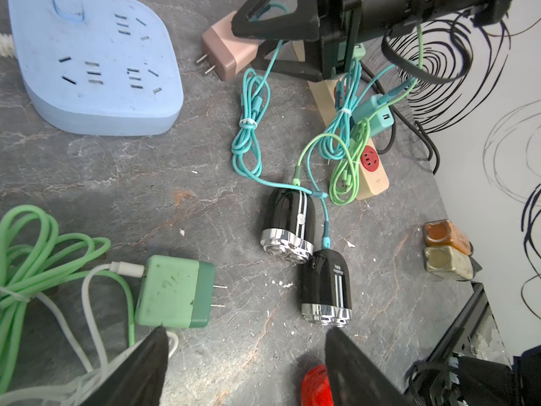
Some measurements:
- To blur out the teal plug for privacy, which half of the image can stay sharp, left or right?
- left
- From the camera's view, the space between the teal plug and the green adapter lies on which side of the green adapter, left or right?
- right
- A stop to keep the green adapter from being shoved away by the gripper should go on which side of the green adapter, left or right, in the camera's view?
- left
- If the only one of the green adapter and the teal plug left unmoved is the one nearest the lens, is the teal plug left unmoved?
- no
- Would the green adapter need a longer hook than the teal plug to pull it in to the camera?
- no
